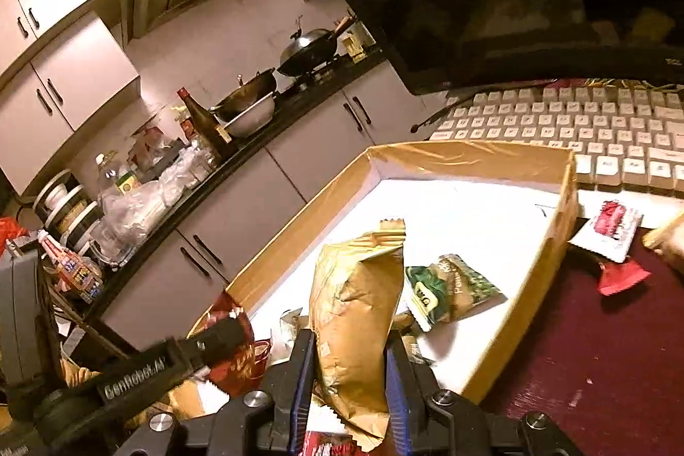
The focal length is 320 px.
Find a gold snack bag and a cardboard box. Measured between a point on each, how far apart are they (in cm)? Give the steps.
Gold snack bag: at (358, 318), depth ≈ 10.8 cm
Cardboard box: at (561, 222), depth ≈ 15.5 cm
Offset in the image plane ≈ 13.0 cm
Depth offset = 15.5 - 10.8 = 4.7 cm
Total distance = sqrt(offset in the image plane^2 + depth offset^2) = sqrt(13.0^2 + 4.7^2) = 13.8 cm
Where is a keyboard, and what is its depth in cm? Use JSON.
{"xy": [594, 129], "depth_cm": 19.4}
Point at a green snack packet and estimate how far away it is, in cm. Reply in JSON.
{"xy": [452, 292], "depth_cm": 17.9}
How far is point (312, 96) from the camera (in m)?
1.026
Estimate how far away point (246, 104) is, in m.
1.075
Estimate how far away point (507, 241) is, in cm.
20.7
